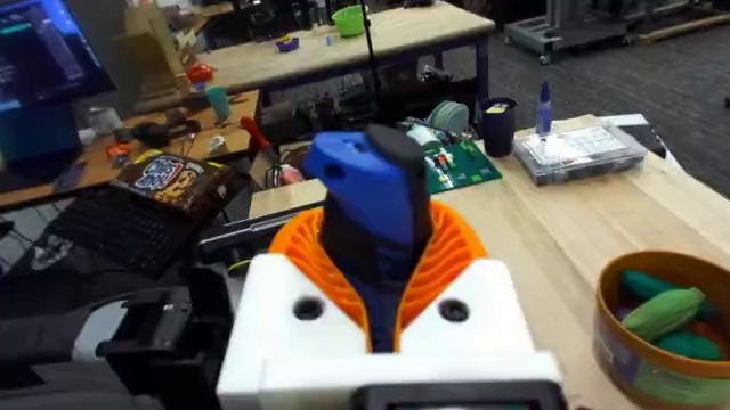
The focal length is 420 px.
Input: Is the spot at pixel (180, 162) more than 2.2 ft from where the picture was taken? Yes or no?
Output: Yes
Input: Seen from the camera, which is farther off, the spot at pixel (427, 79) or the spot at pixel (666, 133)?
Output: spot at pixel (427, 79)
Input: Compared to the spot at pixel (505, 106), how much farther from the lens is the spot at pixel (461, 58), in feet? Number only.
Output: 10.9
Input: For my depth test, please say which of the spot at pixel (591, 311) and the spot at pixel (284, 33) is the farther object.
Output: spot at pixel (284, 33)
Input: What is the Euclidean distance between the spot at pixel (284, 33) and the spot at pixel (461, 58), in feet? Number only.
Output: 6.2
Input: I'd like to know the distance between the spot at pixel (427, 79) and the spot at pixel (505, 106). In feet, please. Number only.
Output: 7.0
